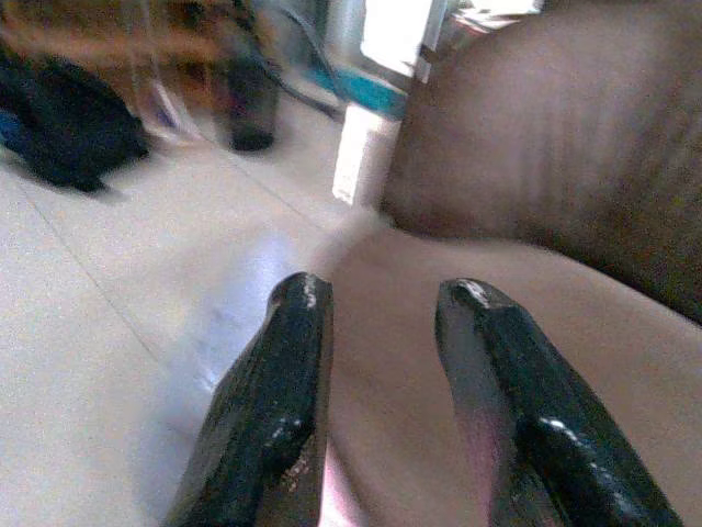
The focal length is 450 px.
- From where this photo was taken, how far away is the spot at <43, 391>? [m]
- approx. 0.766 m
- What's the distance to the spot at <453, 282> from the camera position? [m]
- approx. 0.097 m
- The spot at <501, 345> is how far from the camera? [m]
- approx. 0.071 m
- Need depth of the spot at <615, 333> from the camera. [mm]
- approx. 529 mm
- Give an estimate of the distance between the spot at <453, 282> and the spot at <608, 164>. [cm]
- approx. 63.4 cm
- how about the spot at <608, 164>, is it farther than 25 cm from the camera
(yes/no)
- yes
